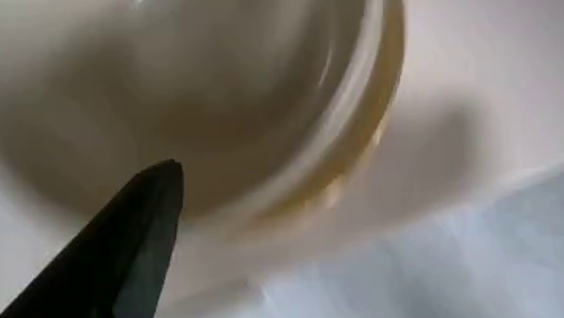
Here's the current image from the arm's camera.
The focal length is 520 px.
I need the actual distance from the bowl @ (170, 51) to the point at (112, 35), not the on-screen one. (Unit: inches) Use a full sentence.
Taking depth into account, the bowl @ (170, 51) and the point at (112, 35) are 0.9 inches apart.
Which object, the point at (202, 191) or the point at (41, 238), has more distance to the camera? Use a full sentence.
Of the point at (202, 191) and the point at (41, 238), the more distant from the viewpoint is the point at (41, 238).
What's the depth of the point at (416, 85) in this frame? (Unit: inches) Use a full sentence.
Seen from the camera, the point at (416, 85) lies at a depth of 6.7 inches.
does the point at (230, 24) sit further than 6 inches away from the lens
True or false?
True
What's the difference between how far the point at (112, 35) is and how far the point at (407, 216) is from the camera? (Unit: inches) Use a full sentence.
Compared with the point at (407, 216), the point at (112, 35) is farther from the lens by 1.7 inches.
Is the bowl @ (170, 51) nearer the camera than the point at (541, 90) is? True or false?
False
